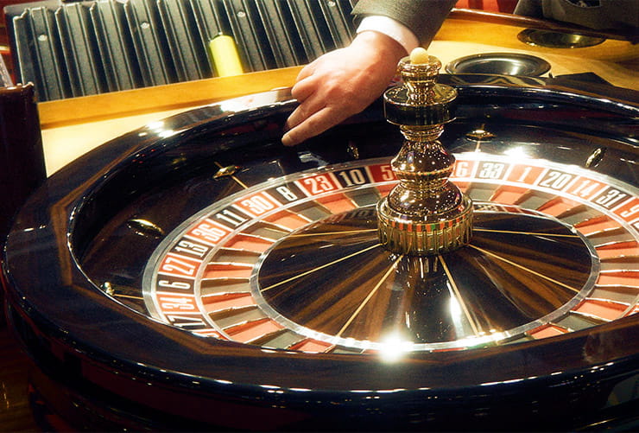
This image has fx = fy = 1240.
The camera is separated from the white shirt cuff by 1.42 m.
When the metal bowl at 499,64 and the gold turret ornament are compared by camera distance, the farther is the metal bowl.
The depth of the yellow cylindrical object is 1.70 m.
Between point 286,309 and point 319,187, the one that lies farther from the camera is point 319,187.
